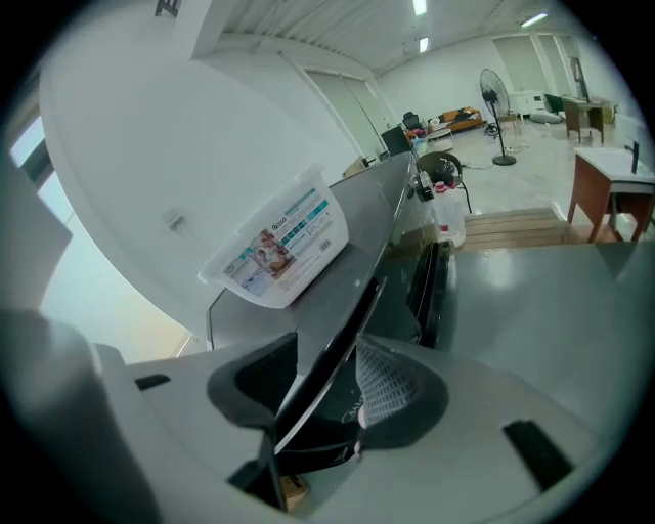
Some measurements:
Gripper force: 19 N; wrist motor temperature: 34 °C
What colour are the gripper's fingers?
Black or dark grey

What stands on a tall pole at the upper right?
It is a standing fan.

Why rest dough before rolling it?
Resting relaxes the gluten, so the dough rolls out more easily without springing back.

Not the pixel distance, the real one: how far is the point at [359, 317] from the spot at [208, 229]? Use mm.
863mm

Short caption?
Gripper's view of a large white room

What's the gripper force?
19 N

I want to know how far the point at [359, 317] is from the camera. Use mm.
126mm

